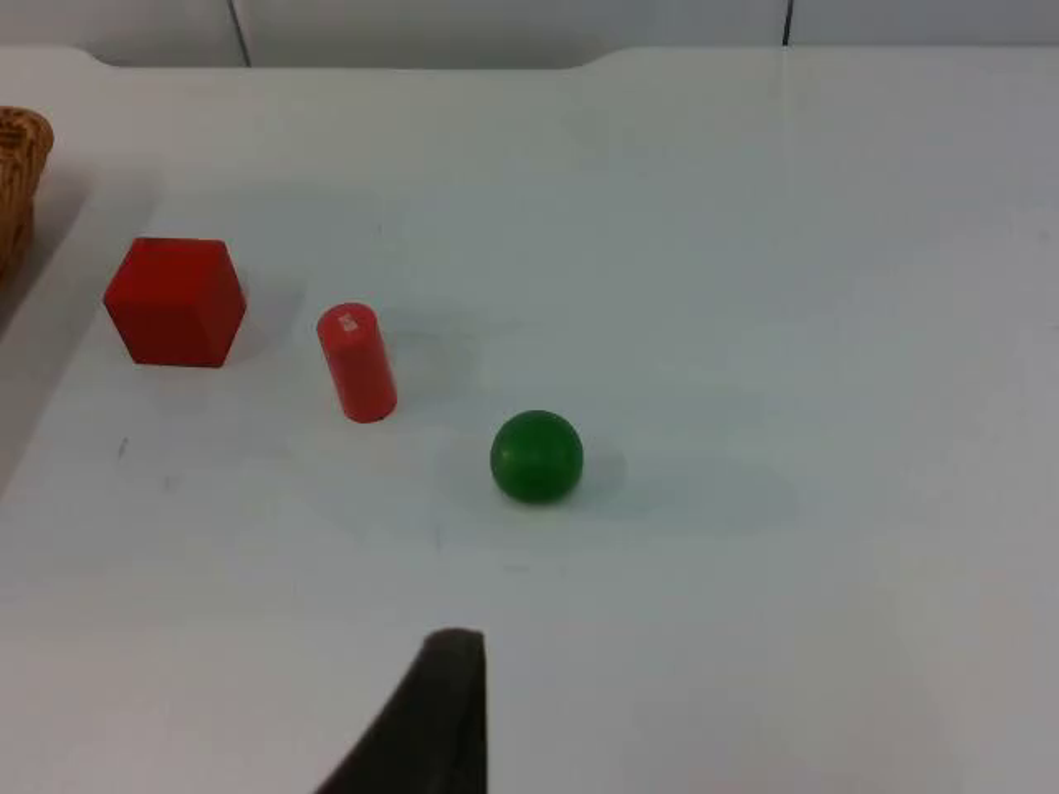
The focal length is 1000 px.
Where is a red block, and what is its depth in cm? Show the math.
Position in the image: (174, 301)
Edges: (104, 299), (245, 305)
Apparent size = sqrt((245 - 104)^2 + (305 - 299)^2) = 141 px
Real size: about 7.4 cm
Depth = focal length * real size / apparent size = 1000 * 7.4 / 141 = 52.5 cm
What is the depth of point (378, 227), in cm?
61.5
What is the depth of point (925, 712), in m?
0.399
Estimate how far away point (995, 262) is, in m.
0.563
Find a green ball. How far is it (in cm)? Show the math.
Position in the image: (535, 455)
Edges: (490, 457), (583, 457)
Apparent size = 583 - 490 = 93 px
Real size: about 4.2 cm
Depth = focal length * real size / apparent size = 1000 * 4.2 / 93 = 45.2 cm
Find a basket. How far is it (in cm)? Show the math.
Position in the image: (27, 139)
Edges: (26, 110), (26, 250)
Apparent size = 250 - 110 = 140 px
Real size: about 8.1 cm
Depth = focal length * real size / apparent size = 1000 * 8.1 / 140 = 57.9 cm
